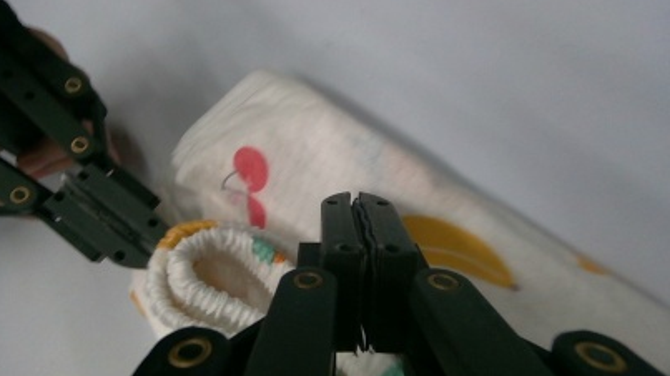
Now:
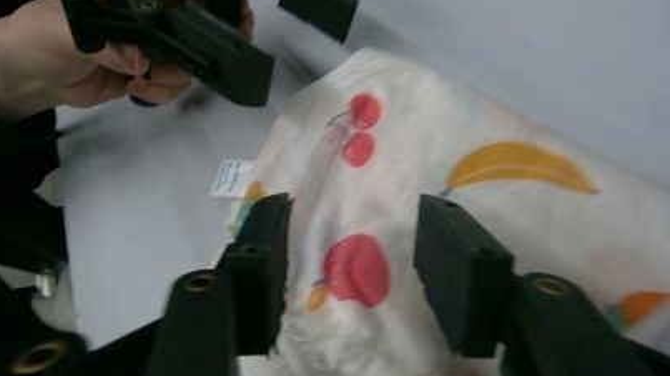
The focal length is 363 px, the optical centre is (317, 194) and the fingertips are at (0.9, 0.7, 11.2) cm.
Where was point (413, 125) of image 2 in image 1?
[309, 187]
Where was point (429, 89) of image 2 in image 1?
[325, 137]
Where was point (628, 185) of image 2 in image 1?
[555, 281]
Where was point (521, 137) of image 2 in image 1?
[433, 209]
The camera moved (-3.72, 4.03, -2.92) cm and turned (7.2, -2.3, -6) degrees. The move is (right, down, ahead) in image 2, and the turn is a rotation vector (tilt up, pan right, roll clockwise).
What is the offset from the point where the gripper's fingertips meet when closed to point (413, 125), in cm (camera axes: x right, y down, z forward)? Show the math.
Same point in image 1: (309, 187)
Lens distortion: small
Corrected for the turn = (309, 187) rotated by (-7.2, 2.3, 6) degrees = (322, 233)
Shift in y = 233 - 125 = 108 px
Pixels from centre = 233 - 194 = 39 px
Depth = (focal length · move down - pixels from centre · move ahead) / shift = (363 · 4.03 - 39 · (-2.92)) / 108 = (1462.89 - (-113.88)) / 108 = 1576.77 / 108 = 14.6 cm
Right of the camera = (x - centre x) · depth / focal length = (413 - 317) · 14.6 / 363 = 3.9 cm
Down from the camera = (y - centre y) · depth / focal length = (125 - 194) · 14.6 / 363 = -2.8 cm
Offset = (right, down, depth) - fingertips = (3.9, -2.8, 14.6) - (0.9, 0.7, 11.2) = (3.0, -3.5, 3.4) cm
Would closing now pinch that exact spot? no
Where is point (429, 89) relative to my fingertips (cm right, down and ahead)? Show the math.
Same point in image 1: (325, 137)
Lens distortion: small
Corrected for the turn = (325, 137) rotated by (-7.2, 2.3, 6) degrees = (343, 185)
Shift in y = 185 - 89 = 96 px
Pixels from centre = 185 - 194 = -9 px
Depth = (focal length · move down - pixels from centre · move ahead) / shift = (363 · 4.03 - (-9) · (-2.92)) / 96 = (1462.89 - 26.28) / 96 = 1436.61 / 96 = 15.0 cm
Right of the camera = (x - centre x) · depth / focal length = (429 - 317) · 15.0 / 363 = 4.6 cm
Down from the camera = (y - centre y) · depth / focal length = (89 - 194) · 15.0 / 363 = -4.3 cm
Offset = (right, down, depth) - fingertips = (4.6, -4.3, 15.0) - (0.9, 0.7, 11.2) = (3.7, -5.0, 3.8) cm
Would closing now pinch that exact spot? no
